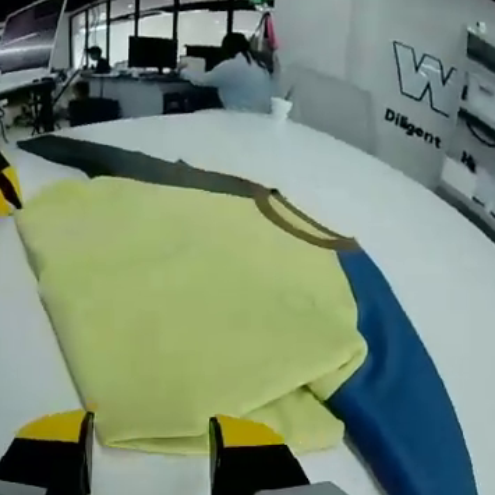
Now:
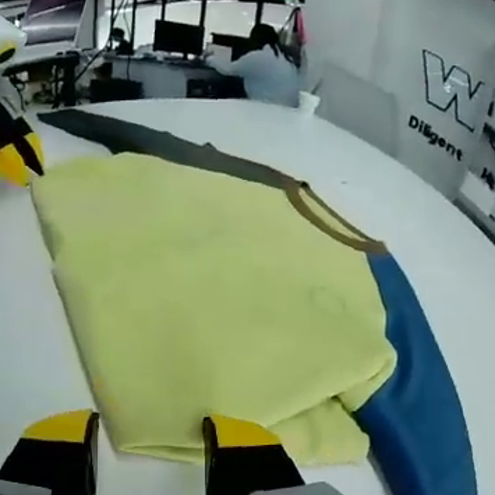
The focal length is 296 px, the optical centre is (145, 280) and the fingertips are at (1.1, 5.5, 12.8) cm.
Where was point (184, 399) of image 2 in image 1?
[161, 397]
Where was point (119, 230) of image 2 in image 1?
[97, 250]
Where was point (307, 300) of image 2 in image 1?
[277, 300]
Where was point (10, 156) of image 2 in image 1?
out of view
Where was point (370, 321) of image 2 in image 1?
[340, 315]
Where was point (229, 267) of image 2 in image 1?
[200, 276]
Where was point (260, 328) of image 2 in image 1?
[229, 330]
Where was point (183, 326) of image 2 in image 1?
[158, 333]
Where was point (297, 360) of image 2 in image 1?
[265, 356]
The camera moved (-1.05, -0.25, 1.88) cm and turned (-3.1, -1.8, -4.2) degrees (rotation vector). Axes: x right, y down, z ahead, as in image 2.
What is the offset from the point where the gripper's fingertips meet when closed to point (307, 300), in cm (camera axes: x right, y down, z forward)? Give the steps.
Match in image 1: (277, 300)
Lens distortion: too large to triangulate
Depth ≈ 18.1 cm
Right of the camera ≈ 11.1 cm
Down from the camera ≈ 1.4 cm
Offset = (right, down, depth) - fingertips = (11.1, 1.4, 18.1) - (1.1, 5.5, 12.8) = (10.0, -4.1, 5.3) cm
Between the fingers? no
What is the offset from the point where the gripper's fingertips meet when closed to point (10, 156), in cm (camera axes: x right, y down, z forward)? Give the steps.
Match in image 1: out of view, so can't triangulate
Depth ≈ 23.8 cm
Right of the camera ≈ -12.6 cm
Down from the camera ≈ -11.6 cm
Offset = (right, down, depth) - fingertips = (-12.6, -11.6, 23.8) - (1.1, 5.5, 12.8) = (-13.7, -17.1, 11.0) cm
Between the fingers? no
